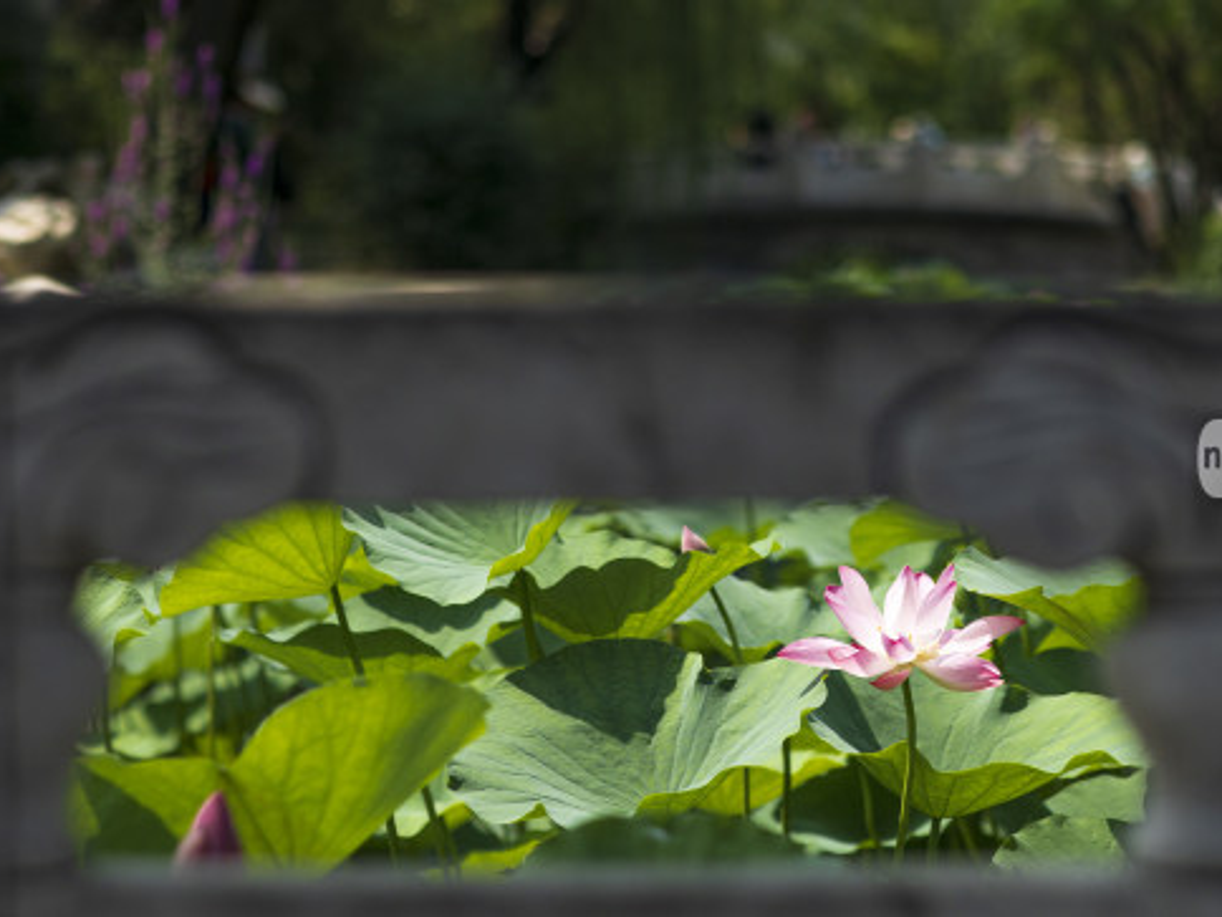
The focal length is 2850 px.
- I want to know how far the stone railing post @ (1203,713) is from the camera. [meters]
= 2.350
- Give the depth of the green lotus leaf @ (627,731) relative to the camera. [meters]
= 3.164
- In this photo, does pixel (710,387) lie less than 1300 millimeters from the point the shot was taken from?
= No.
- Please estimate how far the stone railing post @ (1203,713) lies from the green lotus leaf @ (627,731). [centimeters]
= 96.5
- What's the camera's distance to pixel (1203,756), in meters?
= 2.347
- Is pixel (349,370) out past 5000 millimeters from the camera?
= No.
